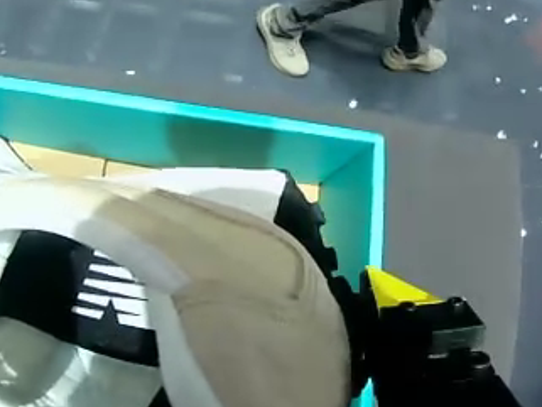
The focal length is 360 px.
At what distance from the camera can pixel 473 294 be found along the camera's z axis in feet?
1.213

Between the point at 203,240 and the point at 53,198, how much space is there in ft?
0.140

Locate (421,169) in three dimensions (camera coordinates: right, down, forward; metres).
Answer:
(0.168, -0.035, 0.377)

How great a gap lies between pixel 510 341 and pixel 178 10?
38.67 inches

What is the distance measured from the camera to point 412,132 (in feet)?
1.250

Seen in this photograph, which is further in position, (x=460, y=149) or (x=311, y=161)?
(x=460, y=149)

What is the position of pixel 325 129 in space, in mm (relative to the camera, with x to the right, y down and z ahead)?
(33, -45, 214)

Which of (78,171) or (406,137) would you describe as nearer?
(78,171)

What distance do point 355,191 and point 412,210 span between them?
0.158 metres

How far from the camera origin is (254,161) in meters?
0.280

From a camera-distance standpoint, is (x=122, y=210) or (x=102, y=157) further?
(x=102, y=157)

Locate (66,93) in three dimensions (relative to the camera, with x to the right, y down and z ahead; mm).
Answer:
(-134, -62, 196)

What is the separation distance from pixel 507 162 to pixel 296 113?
291 mm

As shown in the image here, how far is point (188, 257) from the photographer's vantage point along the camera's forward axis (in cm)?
7.4

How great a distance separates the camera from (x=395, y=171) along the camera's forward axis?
0.373 m

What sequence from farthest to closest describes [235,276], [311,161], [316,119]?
1. [316,119]
2. [311,161]
3. [235,276]

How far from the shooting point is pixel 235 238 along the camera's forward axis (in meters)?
0.082

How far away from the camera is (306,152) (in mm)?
249

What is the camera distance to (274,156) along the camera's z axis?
26.5cm

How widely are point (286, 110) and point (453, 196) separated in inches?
8.55

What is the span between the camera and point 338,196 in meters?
0.284

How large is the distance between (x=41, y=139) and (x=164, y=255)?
0.300 meters

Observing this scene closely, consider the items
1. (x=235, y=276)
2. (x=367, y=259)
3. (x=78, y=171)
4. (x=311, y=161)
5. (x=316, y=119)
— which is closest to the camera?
(x=235, y=276)
